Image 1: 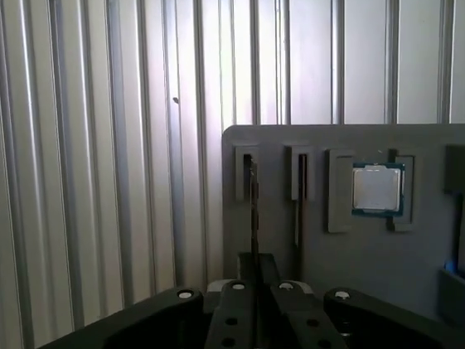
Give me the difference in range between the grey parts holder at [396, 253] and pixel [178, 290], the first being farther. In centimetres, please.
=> 13.2 centimeters
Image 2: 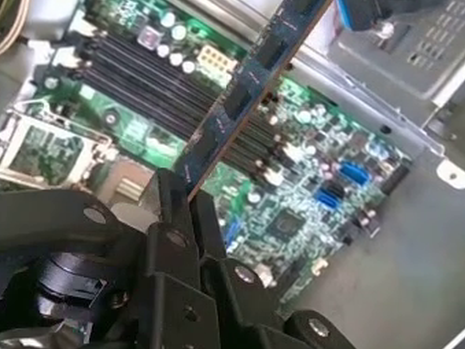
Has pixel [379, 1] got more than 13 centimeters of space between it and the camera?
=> Yes
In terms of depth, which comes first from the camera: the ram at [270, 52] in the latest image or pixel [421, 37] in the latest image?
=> The ram at [270, 52] in the latest image
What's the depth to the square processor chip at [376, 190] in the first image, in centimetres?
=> 22.6 centimeters
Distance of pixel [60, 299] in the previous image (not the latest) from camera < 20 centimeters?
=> No
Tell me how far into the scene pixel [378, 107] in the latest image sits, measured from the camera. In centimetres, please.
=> 38.5 centimeters
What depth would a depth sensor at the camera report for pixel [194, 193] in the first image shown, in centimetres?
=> 24.1 centimeters
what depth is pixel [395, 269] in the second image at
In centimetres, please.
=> 35.9 centimeters
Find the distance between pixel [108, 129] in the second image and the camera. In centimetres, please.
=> 35.4 centimeters
